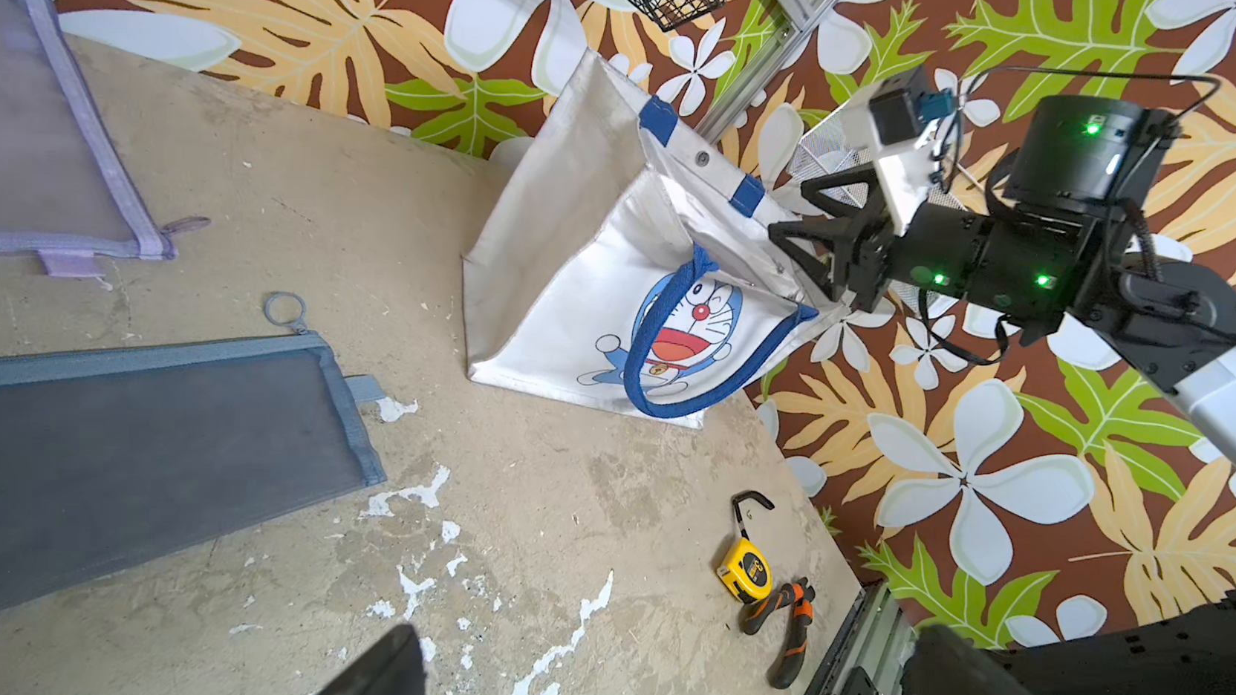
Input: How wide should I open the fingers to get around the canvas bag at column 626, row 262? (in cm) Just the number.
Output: 29.7
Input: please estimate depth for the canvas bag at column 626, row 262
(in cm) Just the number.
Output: 39.6
